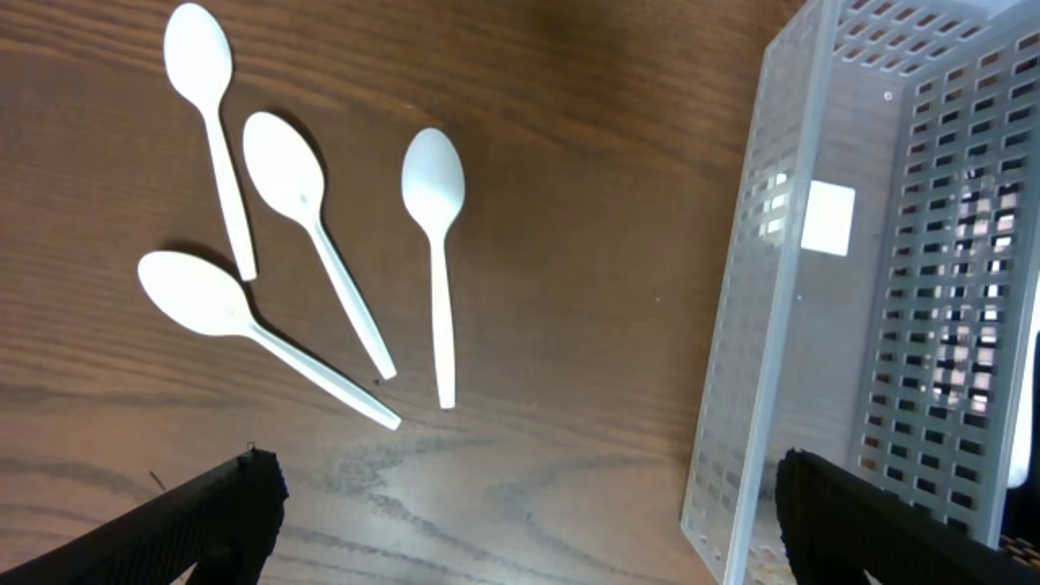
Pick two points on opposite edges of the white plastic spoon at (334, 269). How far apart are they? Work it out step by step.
Actual size ≈ 17.2 cm
Edge pixels: (257, 114), (388, 377)
Size in pixels = sqrt((388 - 257)^2 + (377 - 114)^2) = 294 px
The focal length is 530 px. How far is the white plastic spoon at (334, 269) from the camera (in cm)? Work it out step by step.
Distance = focal length * actual size / size in pixels = 530 * 17.2 / 294 = 31.0 cm
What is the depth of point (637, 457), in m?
0.327
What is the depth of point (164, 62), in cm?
30.9
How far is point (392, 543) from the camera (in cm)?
31.2
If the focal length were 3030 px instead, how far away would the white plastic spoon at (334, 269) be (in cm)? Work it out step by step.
Distance = focal length * actual size / size in pixels = 3030 * 17.2 / 294 = 177.3 cm
